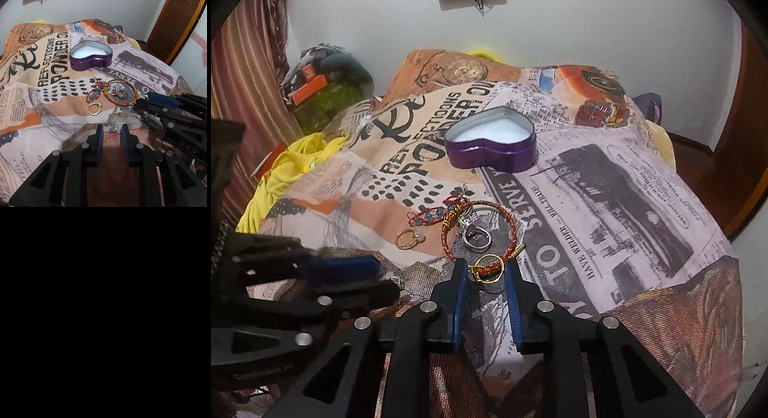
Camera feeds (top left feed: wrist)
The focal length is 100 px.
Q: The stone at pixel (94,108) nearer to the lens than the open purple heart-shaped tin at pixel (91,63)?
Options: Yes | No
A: Yes
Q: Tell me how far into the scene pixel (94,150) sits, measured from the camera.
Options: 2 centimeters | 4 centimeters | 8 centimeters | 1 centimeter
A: 8 centimeters
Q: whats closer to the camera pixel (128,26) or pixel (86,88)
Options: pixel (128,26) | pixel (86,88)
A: pixel (86,88)
